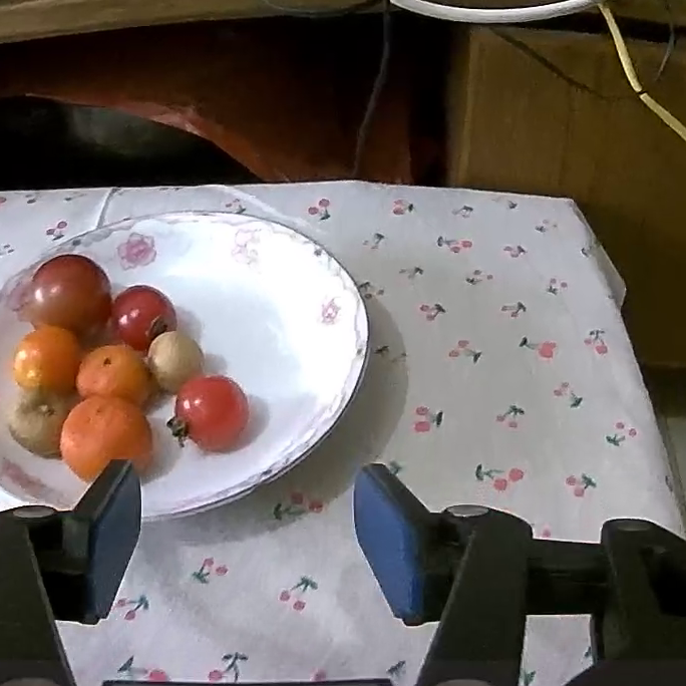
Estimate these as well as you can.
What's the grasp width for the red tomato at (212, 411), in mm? 29 millimetres
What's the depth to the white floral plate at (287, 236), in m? 0.356 metres
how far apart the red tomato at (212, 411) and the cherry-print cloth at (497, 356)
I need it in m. 0.135 metres
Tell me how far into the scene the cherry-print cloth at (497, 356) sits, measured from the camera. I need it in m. 0.326 metres
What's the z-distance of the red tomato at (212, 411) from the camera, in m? 0.285 metres
